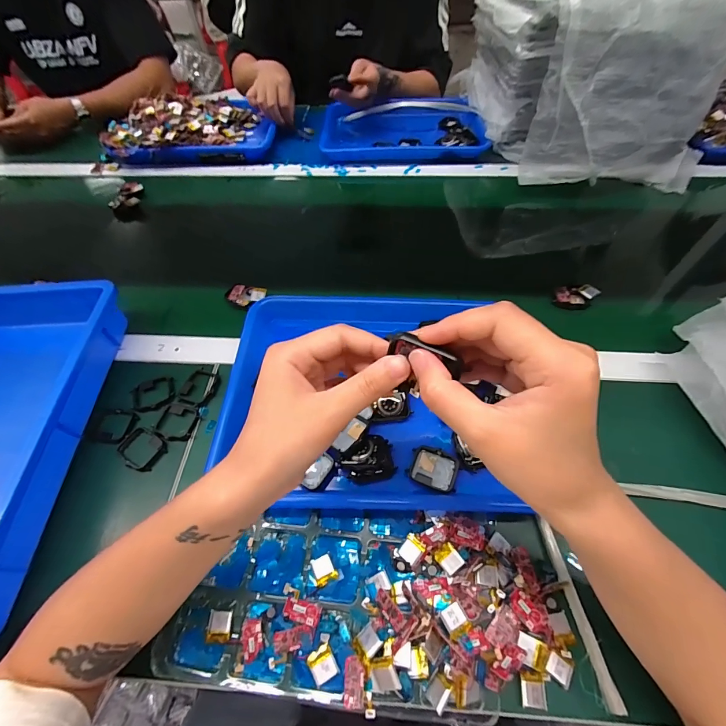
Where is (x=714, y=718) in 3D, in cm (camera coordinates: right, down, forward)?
(20.3, 20.6, 20.6)

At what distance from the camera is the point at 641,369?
401 millimetres

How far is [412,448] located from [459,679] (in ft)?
0.567

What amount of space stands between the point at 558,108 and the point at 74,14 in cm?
109.4

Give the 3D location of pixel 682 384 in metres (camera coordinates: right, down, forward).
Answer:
(0.326, 0.022, 0.364)

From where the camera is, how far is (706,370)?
0.352 metres

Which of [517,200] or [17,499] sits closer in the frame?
[17,499]

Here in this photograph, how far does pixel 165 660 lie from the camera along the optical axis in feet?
0.915

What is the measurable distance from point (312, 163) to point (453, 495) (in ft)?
2.155

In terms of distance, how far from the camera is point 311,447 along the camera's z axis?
0.632ft

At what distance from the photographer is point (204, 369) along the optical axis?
1.390ft

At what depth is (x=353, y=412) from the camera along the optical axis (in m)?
0.195

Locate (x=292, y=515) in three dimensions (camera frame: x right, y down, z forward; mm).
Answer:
(-68, 147, 344)

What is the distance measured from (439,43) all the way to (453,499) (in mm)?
993

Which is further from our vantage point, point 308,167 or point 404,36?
point 404,36

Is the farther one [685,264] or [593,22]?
[685,264]

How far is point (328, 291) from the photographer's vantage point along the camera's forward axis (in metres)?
1.039

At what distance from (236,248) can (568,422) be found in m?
0.835

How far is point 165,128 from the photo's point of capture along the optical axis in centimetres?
70.5

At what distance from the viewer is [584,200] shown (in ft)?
2.253

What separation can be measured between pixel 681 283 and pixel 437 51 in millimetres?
757

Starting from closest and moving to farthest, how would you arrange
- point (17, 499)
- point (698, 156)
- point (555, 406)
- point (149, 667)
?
point (555, 406)
point (149, 667)
point (17, 499)
point (698, 156)

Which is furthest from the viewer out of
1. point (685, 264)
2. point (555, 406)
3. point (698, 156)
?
point (685, 264)
